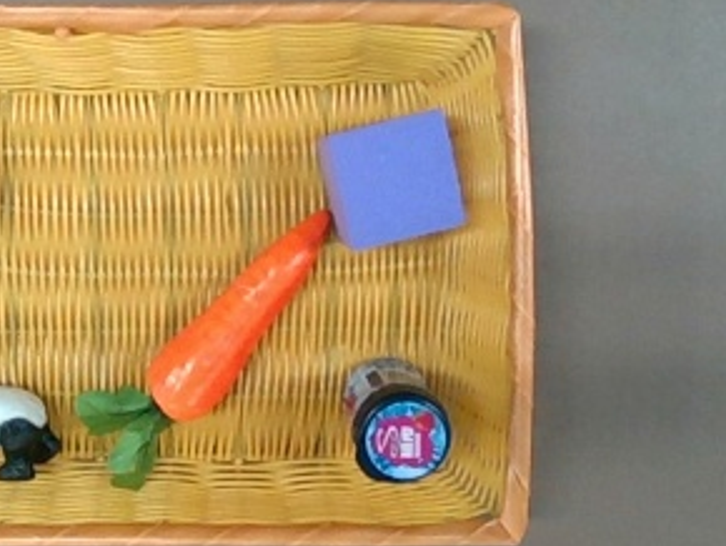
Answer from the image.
(1) Depth to pixel (93, 246), please. Tell me briefly.
Solution: Approximately 54.1 centimetres.
(2) What distance separates pixel (552, 529) from the camera? Tell me briefly.
Solution: Around 59.9 centimetres.
(3) Tell me how far into the scene pixel (191, 271) sits, measured from the camera. Tell me briefly.
Solution: Depth: 54.9 centimetres.
(4) Find the distance between pixel (61, 354) and pixel (191, 271). Tell me briefly.
Solution: Close to 9.0 centimetres.
(5) What's the camera depth reading for pixel (679, 18)? Tell me briefly.
Solution: 57.2 centimetres, roughly.
(6) i need the depth for pixel (597, 514)
Tell me briefly.
Solution: Maybe 60.1 centimetres.
(7) Can you measure pixel (552, 529) to pixel (597, 514)? Tell me briefly.
Solution: 2.9 centimetres or so.
(8) What's the distance from my viewpoint to pixel (61, 354)? Tell me briefly.
Solution: I'd estimate 54.6 centimetres.
